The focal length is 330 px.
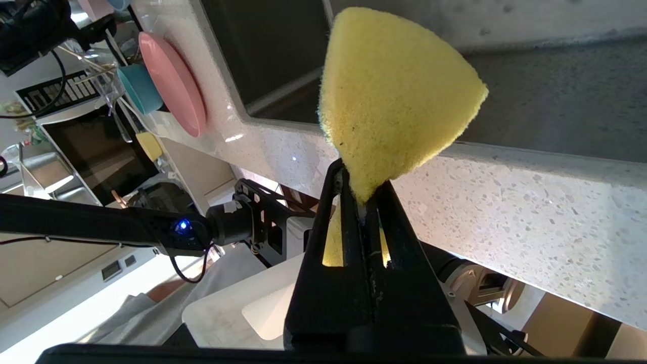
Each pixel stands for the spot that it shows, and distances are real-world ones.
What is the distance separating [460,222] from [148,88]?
75.8cm

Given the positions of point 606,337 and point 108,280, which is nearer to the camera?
point 606,337

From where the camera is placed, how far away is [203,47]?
0.487m

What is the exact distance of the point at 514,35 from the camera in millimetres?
357

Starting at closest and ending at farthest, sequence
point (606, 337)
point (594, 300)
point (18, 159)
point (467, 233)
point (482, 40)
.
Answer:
point (594, 300)
point (467, 233)
point (482, 40)
point (606, 337)
point (18, 159)

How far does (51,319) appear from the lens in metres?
3.314

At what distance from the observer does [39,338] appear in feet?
10.425

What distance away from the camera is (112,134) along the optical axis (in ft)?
4.550

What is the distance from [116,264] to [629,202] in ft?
15.380

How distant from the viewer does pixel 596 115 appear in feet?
0.703

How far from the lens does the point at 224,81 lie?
0.497 meters

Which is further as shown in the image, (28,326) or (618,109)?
(28,326)

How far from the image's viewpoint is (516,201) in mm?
214

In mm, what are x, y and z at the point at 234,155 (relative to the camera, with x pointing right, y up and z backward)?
(-176, 55, -637)

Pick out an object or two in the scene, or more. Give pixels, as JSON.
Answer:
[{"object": "sponge", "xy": [394, 91]}]

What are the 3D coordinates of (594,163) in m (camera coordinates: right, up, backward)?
(0.151, 0.011, -0.179)

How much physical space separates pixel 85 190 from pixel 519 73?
165.6cm

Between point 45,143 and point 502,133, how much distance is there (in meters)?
1.673
